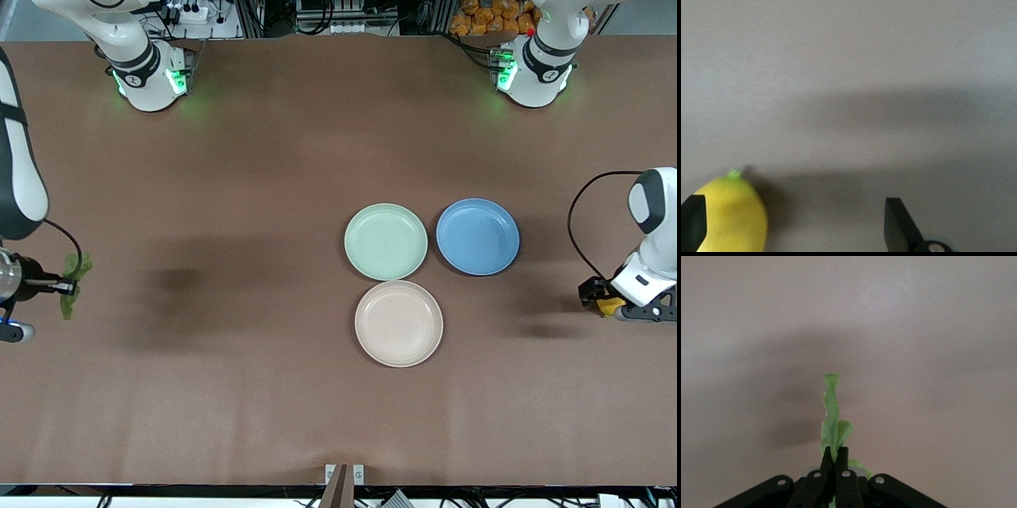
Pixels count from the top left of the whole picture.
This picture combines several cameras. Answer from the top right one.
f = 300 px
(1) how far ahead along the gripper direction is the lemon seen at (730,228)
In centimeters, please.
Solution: 1.9 centimeters or so.
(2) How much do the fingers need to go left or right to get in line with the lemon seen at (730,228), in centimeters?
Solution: About 4.1 centimeters left.
